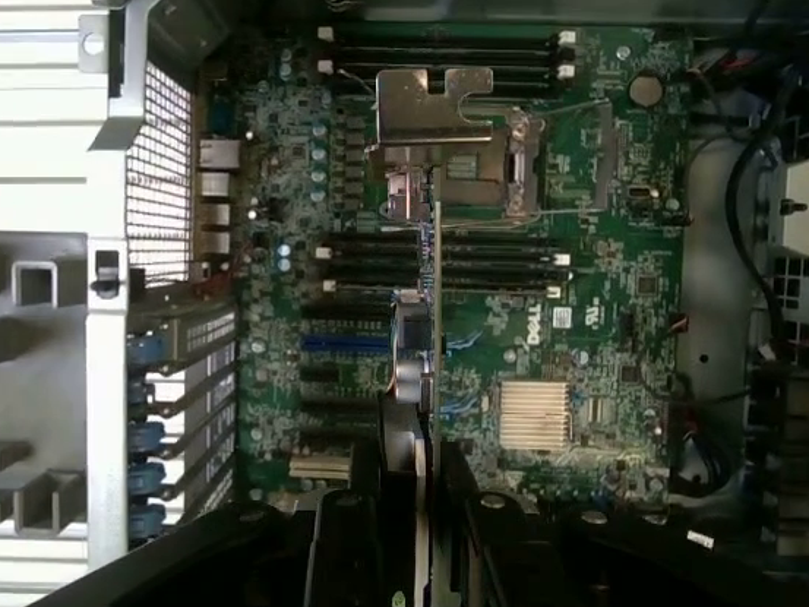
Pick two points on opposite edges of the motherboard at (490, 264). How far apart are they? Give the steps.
Physical span ≈ 30.0 cm
Edges: (206, 262), (680, 266)
Apparent span = √((680 - 206)² + (266 - 262)²) = 474 px
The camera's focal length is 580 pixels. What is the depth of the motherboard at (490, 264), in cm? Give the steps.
Distance = focal length · physical span / apparent span = 580 · 30.0 / 474 = 36.7 cm
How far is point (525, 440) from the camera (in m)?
0.365
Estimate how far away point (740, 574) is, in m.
0.083
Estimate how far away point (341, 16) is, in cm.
36.1
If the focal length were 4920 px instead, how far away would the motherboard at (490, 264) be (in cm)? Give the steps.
Distance = focal length · physical span / apparent span = 4920 · 30.0 / 474 = 311.4 cm
